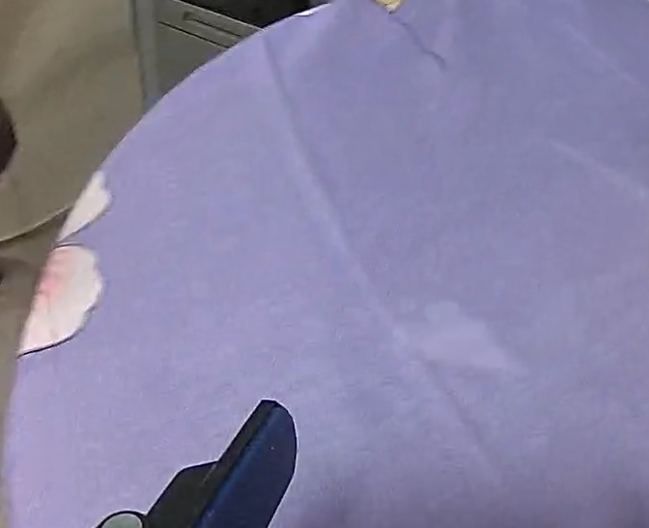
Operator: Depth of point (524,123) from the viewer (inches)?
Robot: The distance from the camera to point (524,123) is 12.5 in.
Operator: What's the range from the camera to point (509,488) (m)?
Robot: Measured from the camera, point (509,488) is 0.173 m away.
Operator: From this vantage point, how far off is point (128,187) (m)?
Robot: Looking through the camera, point (128,187) is about 0.280 m away.
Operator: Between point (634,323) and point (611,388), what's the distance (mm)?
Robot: The segment joining point (634,323) and point (611,388) has a length of 37 mm.
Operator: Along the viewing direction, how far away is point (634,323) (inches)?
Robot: Seen from the camera, point (634,323) lies at a depth of 8.5 in.
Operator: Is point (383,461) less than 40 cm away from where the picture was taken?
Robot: yep
